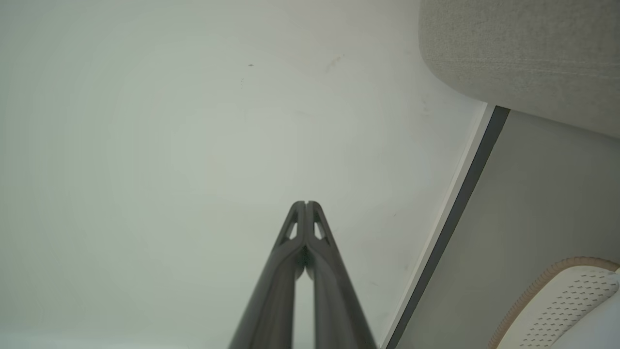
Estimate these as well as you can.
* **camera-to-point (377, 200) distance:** 24.4 inches
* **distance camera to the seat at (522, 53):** 7.0 inches
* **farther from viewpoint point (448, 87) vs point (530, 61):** Point (448, 87)
